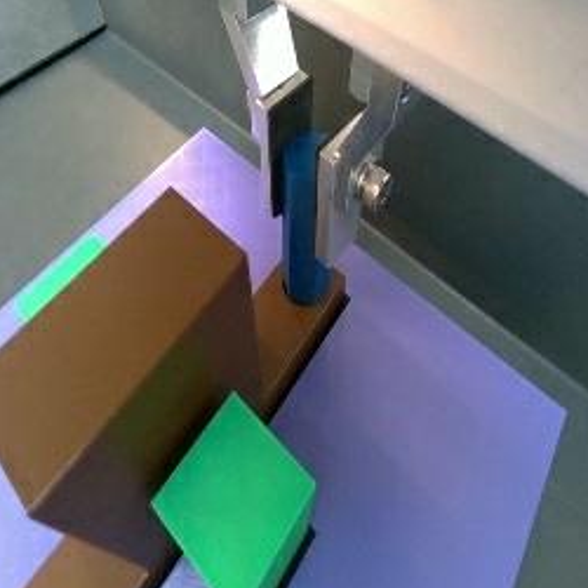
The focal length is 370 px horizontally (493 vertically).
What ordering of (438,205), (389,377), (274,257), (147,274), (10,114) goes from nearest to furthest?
1. (147,274)
2. (389,377)
3. (274,257)
4. (438,205)
5. (10,114)

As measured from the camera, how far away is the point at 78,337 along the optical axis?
0.08 m

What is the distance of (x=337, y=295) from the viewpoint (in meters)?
0.17

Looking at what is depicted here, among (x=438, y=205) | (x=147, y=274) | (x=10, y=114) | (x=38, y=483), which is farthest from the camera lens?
(x=10, y=114)

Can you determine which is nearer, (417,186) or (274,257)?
(274,257)

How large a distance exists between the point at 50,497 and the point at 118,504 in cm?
2.2

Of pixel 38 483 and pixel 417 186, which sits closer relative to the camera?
pixel 38 483

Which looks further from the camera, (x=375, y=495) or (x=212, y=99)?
(x=212, y=99)

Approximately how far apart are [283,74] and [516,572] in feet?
0.52

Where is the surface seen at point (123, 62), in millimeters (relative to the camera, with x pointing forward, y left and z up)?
(363, 171, 175)

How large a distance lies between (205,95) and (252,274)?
203 millimetres

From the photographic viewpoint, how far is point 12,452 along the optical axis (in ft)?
0.22

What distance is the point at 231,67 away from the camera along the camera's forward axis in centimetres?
29.9

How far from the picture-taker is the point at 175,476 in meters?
0.09

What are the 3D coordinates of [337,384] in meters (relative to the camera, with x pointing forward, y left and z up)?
(0.163, -0.019, -0.030)

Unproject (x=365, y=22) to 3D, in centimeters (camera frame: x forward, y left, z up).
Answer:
(7.2, -1.4, 4.0)

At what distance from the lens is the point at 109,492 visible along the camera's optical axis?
3.16 inches

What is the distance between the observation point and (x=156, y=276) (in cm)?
8.6

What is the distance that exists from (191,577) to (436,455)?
101 mm

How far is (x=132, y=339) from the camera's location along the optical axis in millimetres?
79

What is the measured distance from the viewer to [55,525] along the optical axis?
0.07 m

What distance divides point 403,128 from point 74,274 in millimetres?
198

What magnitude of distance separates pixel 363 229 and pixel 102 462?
0.23 metres
